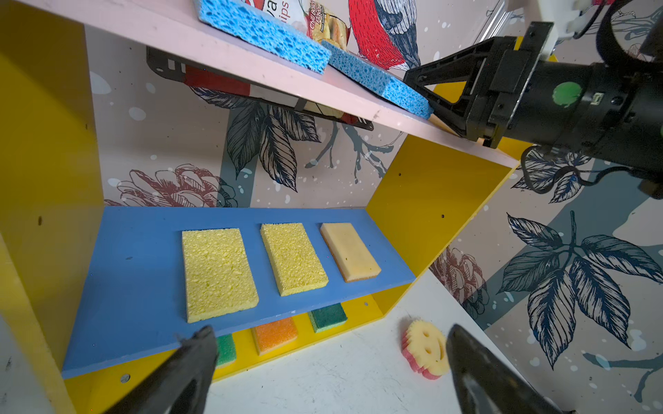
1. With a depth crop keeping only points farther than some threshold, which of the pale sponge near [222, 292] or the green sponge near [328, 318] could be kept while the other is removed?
the green sponge
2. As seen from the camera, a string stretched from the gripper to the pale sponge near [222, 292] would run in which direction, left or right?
left
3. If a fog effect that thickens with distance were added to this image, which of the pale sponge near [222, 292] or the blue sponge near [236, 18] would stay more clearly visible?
the blue sponge
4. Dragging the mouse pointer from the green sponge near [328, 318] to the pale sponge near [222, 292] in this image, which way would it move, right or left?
left
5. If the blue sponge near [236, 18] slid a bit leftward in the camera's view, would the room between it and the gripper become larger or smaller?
larger
